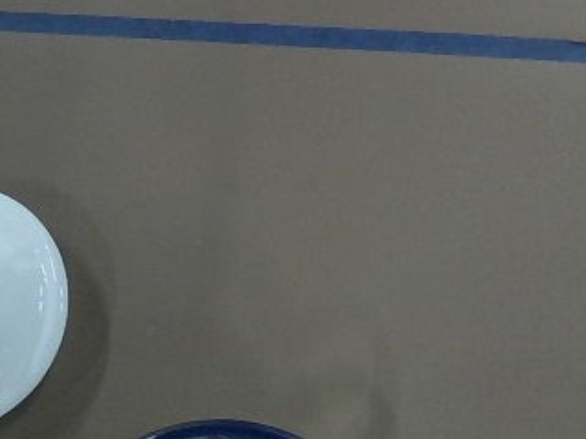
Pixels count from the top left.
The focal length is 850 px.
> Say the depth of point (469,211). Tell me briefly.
Approximately 0.355 m.
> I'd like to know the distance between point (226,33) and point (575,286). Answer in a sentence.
I'd say 0.181 m.
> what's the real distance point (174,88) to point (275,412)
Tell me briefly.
approx 0.149 m
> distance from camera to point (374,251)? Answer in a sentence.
That's 0.354 m.
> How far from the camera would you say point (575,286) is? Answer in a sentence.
It's roughly 0.343 m from the lens.
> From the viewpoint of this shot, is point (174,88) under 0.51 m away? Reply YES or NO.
YES.
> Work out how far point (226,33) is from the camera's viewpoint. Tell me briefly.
0.385 m.
